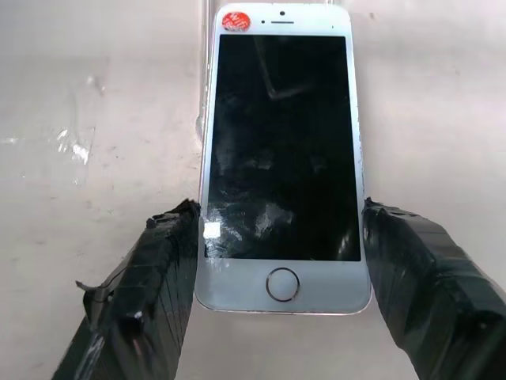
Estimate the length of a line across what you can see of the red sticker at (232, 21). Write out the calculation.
Real span ≈ 1.1 cm
Opposite edges: (222, 21), (250, 21)
Span in pixels = 250 − 222 = 28 px
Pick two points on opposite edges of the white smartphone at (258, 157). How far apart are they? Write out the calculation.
Real span ≈ 5.5 cm
Opposite edges: (203, 157), (361, 159)
Span in pixels = √((361 − 203)² + (159 − 157)²) = 158 px
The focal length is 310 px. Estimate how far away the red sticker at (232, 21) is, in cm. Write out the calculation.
Depth = focal length × real span / span in pixels = 310 × 1.1 / 28 = 12.2 cm
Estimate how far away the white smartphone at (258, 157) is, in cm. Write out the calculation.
Depth = focal length × real span / span in pixels = 310 × 5.5 / 158 = 10.8 cm
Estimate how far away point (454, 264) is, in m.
0.06
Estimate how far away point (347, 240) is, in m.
0.10
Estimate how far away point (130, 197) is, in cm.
11.9
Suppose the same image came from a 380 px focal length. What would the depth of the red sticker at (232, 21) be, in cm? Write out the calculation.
Depth = focal length × real span / span in pixels = 380 × 1.1 / 28 = 14.9 cm
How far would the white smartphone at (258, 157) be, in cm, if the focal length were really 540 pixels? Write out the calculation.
Depth = focal length × real span / span in pixels = 540 × 5.5 / 158 = 18.8 cm
